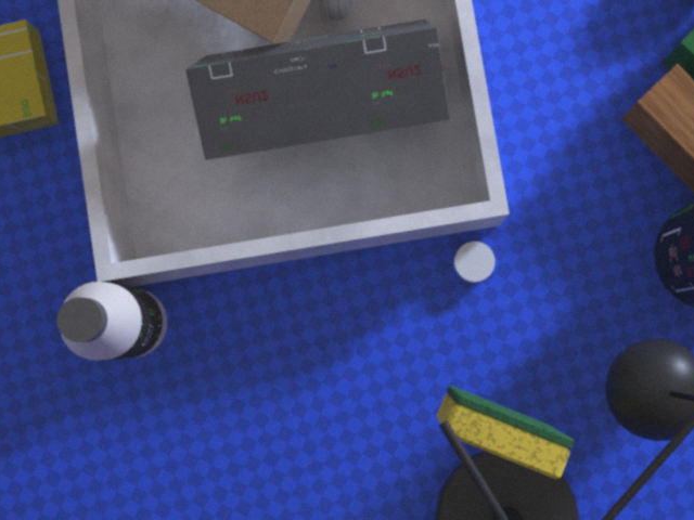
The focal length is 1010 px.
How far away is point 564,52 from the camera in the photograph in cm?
80.4

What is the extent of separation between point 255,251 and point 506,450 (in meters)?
0.25

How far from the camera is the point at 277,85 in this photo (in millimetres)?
699

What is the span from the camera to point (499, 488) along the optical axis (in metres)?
0.77

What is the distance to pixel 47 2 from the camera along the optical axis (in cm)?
83.2

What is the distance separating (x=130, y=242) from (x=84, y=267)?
0.151ft

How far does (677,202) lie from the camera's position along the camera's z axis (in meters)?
0.79

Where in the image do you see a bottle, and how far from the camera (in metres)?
(112, 322), 0.696 metres

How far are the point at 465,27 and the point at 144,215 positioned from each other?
29.1 cm

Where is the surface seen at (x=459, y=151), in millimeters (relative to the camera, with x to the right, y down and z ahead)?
(89, -87, 800)

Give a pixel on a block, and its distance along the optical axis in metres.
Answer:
(692, 133), 0.735 metres

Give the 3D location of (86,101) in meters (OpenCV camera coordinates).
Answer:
(-0.190, -0.116, 0.746)

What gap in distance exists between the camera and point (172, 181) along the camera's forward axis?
0.81m

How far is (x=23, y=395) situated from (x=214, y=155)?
0.26 metres

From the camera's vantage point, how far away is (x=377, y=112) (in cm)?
70.5

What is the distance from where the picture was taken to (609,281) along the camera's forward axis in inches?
31.02
